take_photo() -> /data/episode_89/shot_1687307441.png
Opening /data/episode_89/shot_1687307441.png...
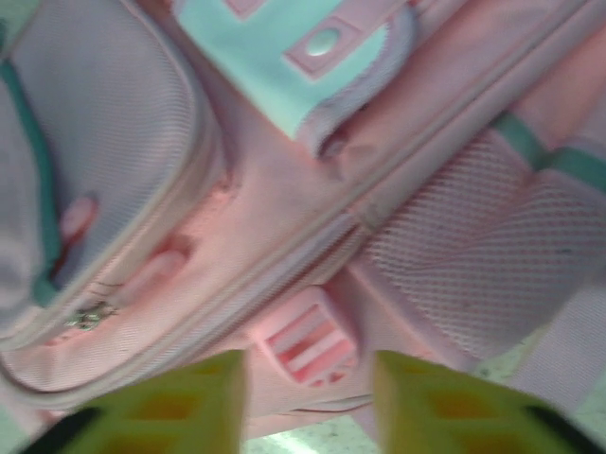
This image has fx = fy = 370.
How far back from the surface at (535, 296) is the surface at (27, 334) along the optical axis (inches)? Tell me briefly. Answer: By about 1.8 in.
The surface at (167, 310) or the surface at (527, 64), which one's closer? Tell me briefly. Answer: The surface at (527, 64) is closer.
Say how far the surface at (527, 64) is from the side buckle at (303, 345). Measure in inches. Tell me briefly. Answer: It comes to 5.2 in.
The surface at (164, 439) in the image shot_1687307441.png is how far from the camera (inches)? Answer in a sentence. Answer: The camera is 2.2 in from the surface at (164, 439) in the image shot_1687307441.png.
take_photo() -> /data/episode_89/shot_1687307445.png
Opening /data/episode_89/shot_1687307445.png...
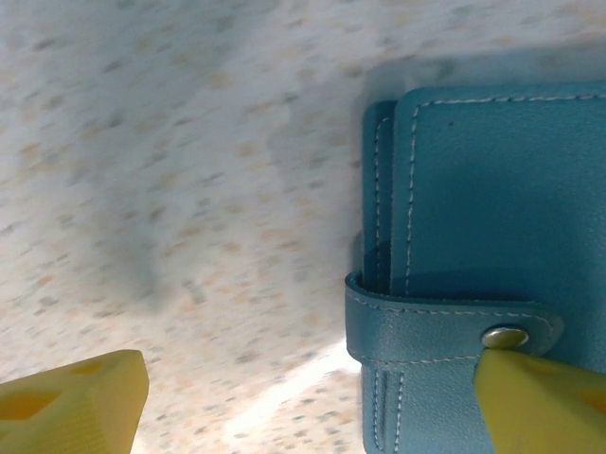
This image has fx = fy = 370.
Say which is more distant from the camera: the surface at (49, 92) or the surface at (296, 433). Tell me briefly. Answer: The surface at (296, 433).
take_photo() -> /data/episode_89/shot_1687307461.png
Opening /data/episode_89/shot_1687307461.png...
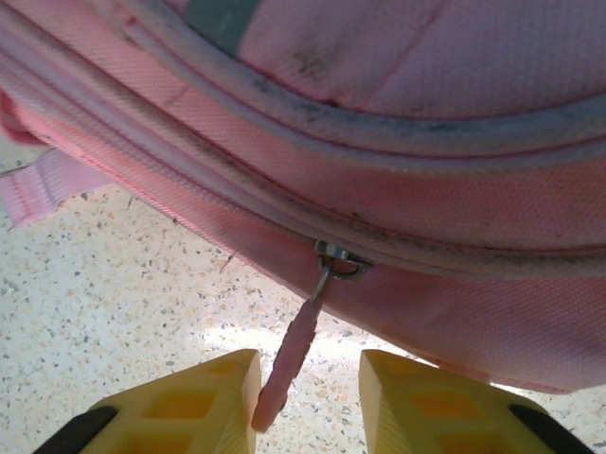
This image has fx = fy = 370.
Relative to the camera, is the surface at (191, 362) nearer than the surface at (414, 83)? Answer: no
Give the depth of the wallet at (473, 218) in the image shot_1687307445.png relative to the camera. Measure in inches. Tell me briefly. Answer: Somewhere near 3.2 in.
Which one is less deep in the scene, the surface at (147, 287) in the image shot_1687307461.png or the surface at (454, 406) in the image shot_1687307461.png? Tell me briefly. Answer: the surface at (454, 406) in the image shot_1687307461.png
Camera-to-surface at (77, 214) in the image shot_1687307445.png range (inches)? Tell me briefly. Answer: Looks like 4.0 in.
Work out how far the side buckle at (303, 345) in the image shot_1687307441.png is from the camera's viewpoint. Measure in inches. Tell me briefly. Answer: Maybe 5.8 in.
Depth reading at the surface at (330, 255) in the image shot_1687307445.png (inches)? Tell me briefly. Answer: Estimated at 3.9 in.
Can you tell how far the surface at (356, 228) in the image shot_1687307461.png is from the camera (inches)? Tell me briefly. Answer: It's roughly 2.9 in from the lens.
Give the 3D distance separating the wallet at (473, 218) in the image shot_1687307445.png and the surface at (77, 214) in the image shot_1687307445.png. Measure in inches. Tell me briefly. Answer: They're about 4.0 in apart.
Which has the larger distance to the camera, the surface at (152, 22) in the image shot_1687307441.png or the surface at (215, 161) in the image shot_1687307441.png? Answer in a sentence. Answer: The surface at (152, 22) in the image shot_1687307441.png is the more distant one.
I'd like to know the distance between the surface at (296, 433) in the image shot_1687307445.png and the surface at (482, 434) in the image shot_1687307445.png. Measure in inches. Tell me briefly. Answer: Roughly 2.1 in.
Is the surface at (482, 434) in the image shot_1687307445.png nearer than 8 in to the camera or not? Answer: yes
